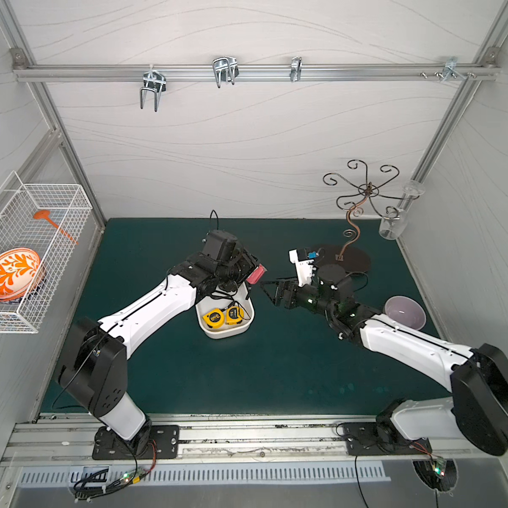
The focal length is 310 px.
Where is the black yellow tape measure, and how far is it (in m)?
(234, 314), 0.943 m
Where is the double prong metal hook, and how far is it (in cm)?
(155, 81), 79.7 cm
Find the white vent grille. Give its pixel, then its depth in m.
(317, 473), 0.715 m
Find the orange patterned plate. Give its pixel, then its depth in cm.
(13, 275), 65.0 cm
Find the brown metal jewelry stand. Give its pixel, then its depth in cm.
(352, 201), 82.7 cm
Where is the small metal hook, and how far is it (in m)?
(295, 75), 0.796 m
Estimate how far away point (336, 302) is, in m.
0.648
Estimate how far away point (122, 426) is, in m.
0.583
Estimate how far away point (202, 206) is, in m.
1.170
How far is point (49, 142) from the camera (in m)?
0.888
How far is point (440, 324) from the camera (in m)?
1.007
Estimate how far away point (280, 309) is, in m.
0.736
